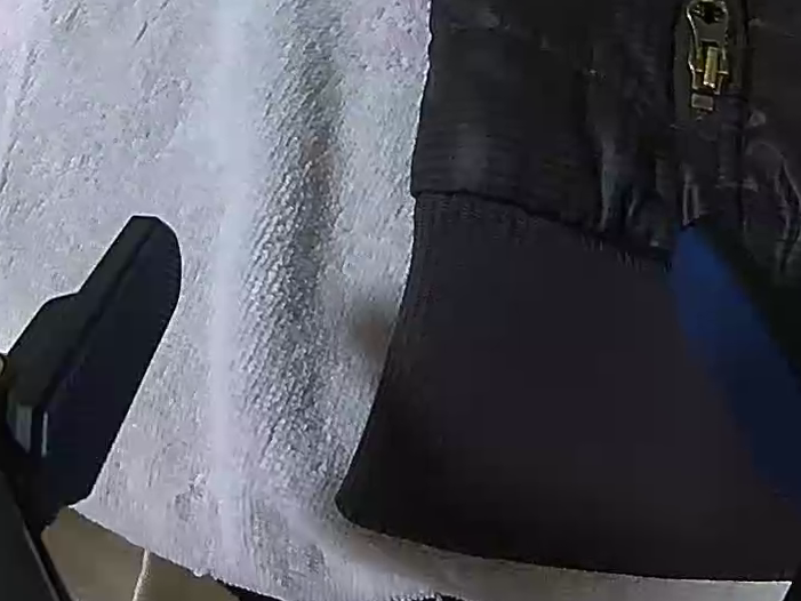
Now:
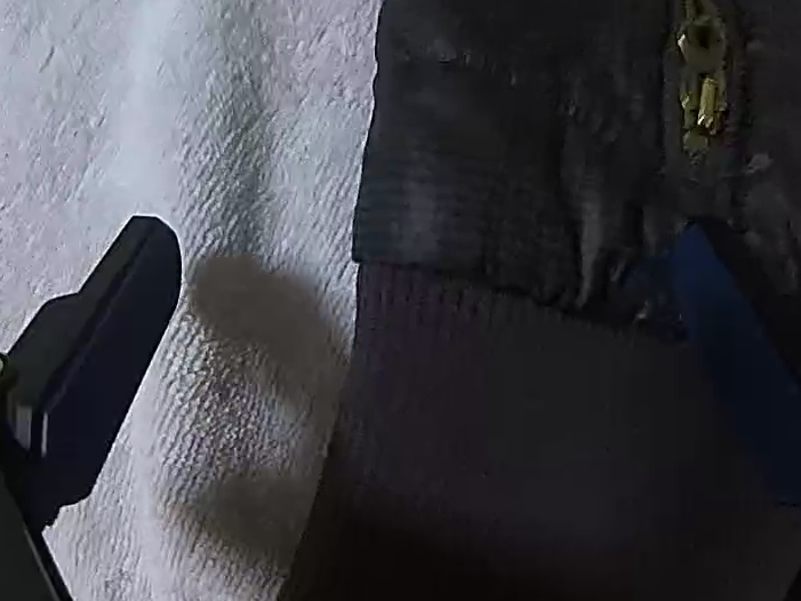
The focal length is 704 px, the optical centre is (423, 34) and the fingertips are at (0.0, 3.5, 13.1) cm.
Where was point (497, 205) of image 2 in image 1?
[531, 144]
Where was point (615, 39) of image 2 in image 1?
[632, 15]
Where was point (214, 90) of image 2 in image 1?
[290, 57]
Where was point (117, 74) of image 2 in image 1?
[205, 44]
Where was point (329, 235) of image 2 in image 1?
[389, 179]
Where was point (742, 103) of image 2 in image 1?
[743, 71]
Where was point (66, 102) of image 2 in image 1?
[159, 68]
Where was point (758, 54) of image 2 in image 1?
[758, 30]
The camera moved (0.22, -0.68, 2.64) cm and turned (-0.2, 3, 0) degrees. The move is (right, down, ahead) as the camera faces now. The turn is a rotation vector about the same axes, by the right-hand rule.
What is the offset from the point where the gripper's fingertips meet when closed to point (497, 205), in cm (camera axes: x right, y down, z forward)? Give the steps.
Same point in image 1: (531, 144)
Lens distortion: small
With the camera's turn undone = (531, 144) rotated by (0.2, -3, 0) degrees = (493, 141)
Parallax in y = 141 - 205 = -64 px
Pixels from centre = 141 - 34 = 107 px
Depth = (focal length * move down - pixels from centre * move ahead) / parallax = (704 * (-0.68) - 107 * 2.64) / (-64) = (-478.72 - 282.48) / (-64) = -761.2 / (-64) = 11.9 cm
Right of the camera = (x - centre x) * depth / focal length = (497 - 423) * 11.9 / 704 = 1.3 cm
Down from the camera = (y - centre y) * depth / focal length = (205 - 34) * 11.9 / 704 = 2.9 cm
From the fingertips = (right, down, depth) - fingertips = (1.3, 2.9, 11.9) - (0.0, 3.5, 13.1) = (1.3, -0.6, -1.2) cm
Between the fingers? yes
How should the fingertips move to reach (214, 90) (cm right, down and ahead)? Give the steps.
Same point in image 1: (290, 57)
Lens distortion: too large to triangulate
Depth ≈ 14.6 cm
Right of the camera ≈ -4.5 cm
Down from the camera ≈ 1.2 cm
From the fingertips = (right, down, depth) - fingertips = (-4.5, 1.2, 14.6) - (0.0, 3.5, 13.1) = (-4.5, -2.3, 1.5) cm
Between the fingers? no
